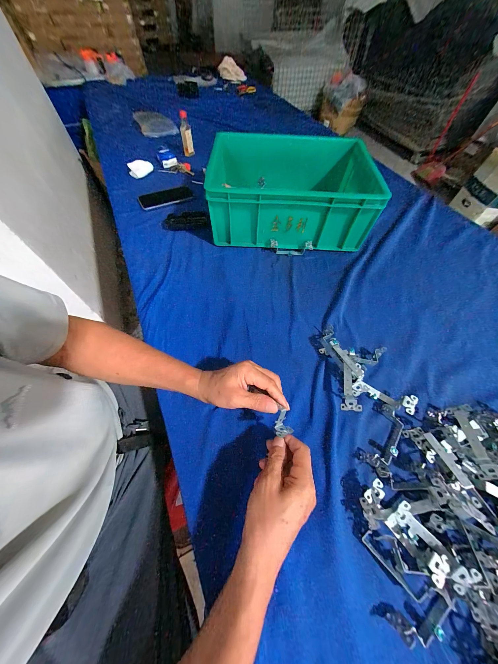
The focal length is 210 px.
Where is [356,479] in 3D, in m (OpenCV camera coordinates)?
(0.160, 0.219, 0.318)

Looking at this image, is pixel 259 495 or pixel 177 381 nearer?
pixel 259 495

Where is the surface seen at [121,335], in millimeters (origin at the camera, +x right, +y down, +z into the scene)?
(-202, 5, 340)

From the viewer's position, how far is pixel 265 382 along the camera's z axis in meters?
0.310

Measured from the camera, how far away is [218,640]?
0.661 ft

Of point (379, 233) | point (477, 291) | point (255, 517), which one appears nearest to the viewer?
point (255, 517)

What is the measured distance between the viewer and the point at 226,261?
1.805ft

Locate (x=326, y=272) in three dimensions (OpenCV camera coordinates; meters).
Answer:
(0.192, -0.147, 0.531)

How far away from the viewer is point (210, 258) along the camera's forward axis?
0.552m

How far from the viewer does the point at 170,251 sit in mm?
556

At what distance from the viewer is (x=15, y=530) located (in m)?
0.196

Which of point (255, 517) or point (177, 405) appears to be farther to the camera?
point (177, 405)

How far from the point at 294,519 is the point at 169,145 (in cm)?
116.7

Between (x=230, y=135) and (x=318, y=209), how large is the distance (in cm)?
34.1

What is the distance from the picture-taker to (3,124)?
2.699ft

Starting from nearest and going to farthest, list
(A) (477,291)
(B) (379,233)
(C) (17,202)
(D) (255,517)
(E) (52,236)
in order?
(D) (255,517), (A) (477,291), (B) (379,233), (C) (17,202), (E) (52,236)

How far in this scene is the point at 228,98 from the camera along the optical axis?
1175 mm

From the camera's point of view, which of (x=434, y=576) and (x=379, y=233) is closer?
(x=434, y=576)

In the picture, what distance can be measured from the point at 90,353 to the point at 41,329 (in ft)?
0.221

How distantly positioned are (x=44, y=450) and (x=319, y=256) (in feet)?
2.009

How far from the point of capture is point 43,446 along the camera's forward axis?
0.232 metres

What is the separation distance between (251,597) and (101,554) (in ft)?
0.833

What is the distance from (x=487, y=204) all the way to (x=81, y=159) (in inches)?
101.22
